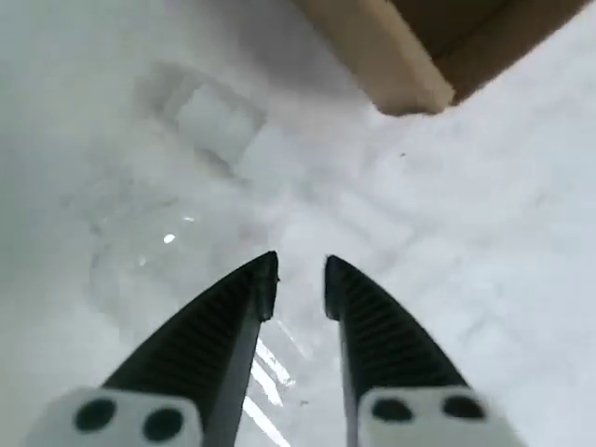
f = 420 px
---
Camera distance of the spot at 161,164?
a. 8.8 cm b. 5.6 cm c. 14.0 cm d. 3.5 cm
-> c. 14.0 cm
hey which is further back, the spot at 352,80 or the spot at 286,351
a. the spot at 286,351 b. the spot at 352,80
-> a. the spot at 286,351
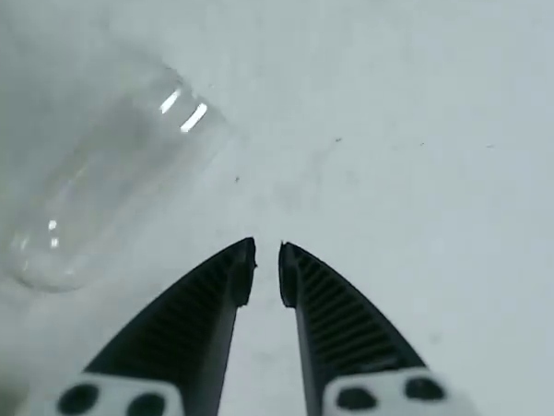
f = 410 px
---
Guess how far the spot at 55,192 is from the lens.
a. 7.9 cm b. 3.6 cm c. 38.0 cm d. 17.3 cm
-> d. 17.3 cm
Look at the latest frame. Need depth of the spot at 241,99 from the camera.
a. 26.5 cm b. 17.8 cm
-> b. 17.8 cm
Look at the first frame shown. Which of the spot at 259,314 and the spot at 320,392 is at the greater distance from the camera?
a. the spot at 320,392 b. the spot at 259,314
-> a. the spot at 320,392
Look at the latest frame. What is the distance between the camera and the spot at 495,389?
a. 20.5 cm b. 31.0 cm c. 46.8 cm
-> a. 20.5 cm
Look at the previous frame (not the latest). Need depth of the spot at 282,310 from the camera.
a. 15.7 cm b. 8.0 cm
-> a. 15.7 cm
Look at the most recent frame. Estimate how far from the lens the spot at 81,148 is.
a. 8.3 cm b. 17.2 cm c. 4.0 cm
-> b. 17.2 cm
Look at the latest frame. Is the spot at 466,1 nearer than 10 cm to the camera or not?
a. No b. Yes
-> a. No
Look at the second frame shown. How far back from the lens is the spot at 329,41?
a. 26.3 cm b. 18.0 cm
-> b. 18.0 cm
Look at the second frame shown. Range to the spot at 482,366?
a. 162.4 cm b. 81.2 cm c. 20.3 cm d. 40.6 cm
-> c. 20.3 cm
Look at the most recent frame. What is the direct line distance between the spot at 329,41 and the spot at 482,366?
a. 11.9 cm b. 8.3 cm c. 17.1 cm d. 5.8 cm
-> c. 17.1 cm
